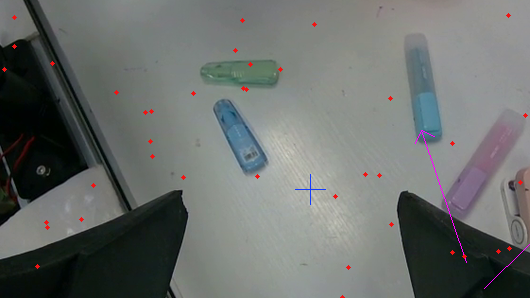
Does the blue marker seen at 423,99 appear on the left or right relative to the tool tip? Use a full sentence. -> In the photo, the blue marker seen at 423,99 is found to the right of the gripper.
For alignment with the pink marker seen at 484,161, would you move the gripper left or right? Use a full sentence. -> Compared with the jaws, the pink marker seen at 484,161 is off to the right.
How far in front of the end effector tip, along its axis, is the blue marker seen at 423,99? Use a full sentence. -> The approach-axis offset between the TCP and the blue marker seen at 423,99 is 0.193 meters.
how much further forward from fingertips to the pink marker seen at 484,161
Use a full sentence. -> The forward distance from the fingertips along the gripper's pointing direction to the pink marker seen at 484,161 is 0.134 meters.
